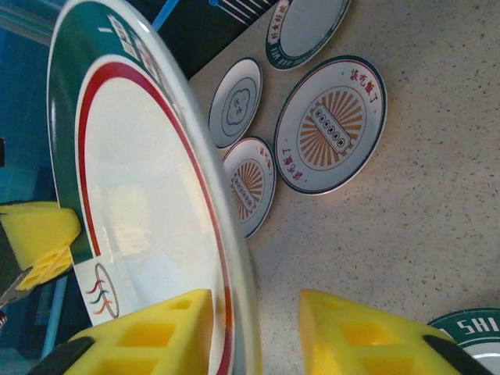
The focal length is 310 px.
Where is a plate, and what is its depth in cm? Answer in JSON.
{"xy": [332, 116], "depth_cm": 39.2}
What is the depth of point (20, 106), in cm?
66.3
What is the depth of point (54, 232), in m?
0.178
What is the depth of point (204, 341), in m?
0.077
